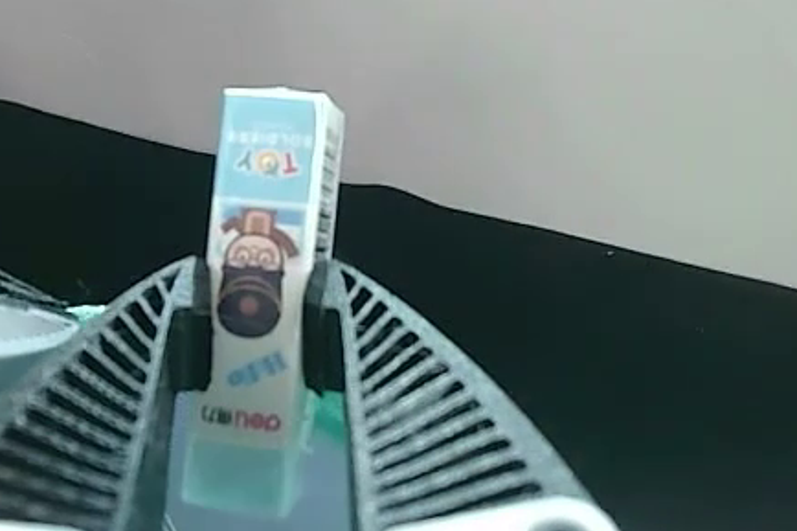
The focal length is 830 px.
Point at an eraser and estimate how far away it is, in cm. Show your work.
Position in the image: (278, 169)
Edge pixels: (240, 509), (286, 89)
Apparent span = √((286 − 240)² + (509 − 89)²) = 423 px
Real span ≈ 6.9 cm
Distance = focal length × real span / apparent span = 830 × 6.9 / 423 = 13.5 cm
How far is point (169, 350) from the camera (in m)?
0.123
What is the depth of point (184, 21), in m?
0.546
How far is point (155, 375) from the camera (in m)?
0.109
